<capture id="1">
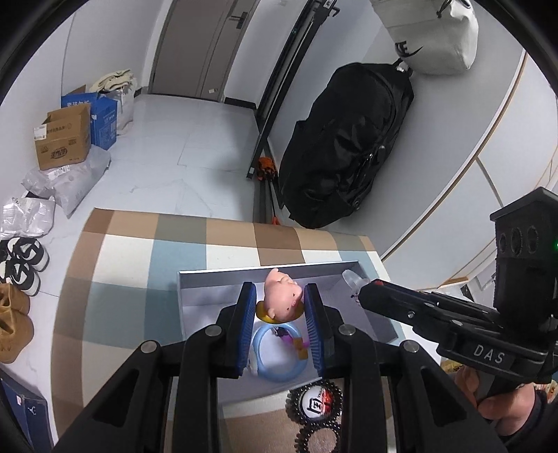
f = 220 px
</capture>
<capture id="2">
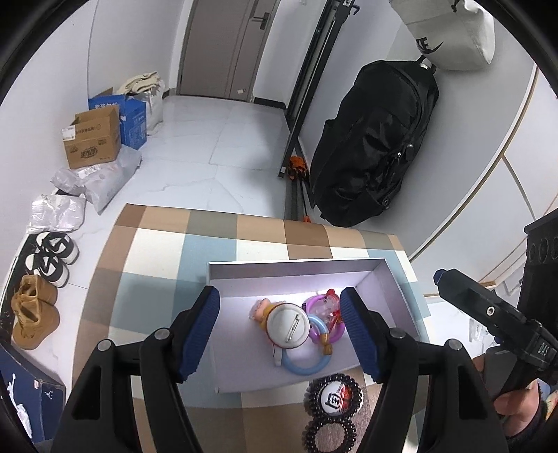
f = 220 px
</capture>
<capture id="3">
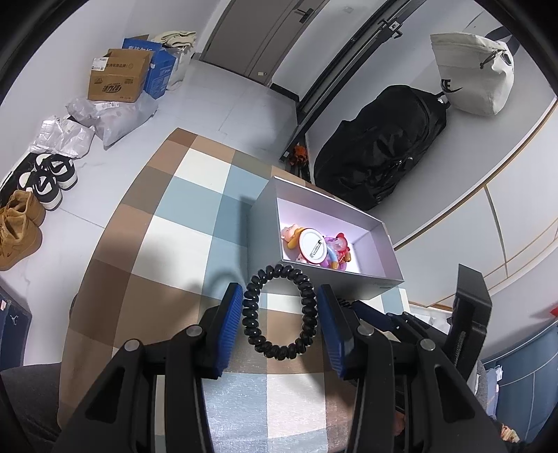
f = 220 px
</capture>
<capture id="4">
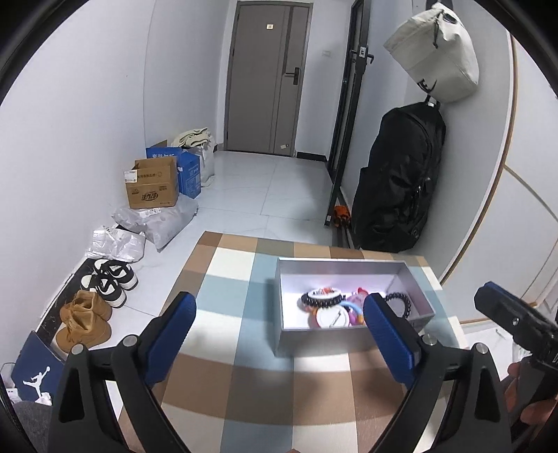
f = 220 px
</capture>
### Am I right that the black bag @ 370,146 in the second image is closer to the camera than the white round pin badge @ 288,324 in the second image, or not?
No

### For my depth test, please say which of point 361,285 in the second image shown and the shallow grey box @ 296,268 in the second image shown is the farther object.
Point 361,285 in the second image shown

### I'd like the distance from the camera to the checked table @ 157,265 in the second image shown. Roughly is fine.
20 cm

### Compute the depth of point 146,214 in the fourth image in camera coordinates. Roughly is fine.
91 cm

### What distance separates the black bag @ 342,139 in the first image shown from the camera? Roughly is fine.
39 cm

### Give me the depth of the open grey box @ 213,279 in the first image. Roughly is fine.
16 cm

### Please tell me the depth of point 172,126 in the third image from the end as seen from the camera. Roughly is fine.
125 cm

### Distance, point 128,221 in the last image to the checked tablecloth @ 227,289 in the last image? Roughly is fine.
91 cm

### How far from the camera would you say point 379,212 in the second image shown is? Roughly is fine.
46 cm

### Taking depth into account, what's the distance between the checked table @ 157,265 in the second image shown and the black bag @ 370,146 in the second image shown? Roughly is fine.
42 cm

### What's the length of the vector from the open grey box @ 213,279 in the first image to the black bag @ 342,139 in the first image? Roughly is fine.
37 cm

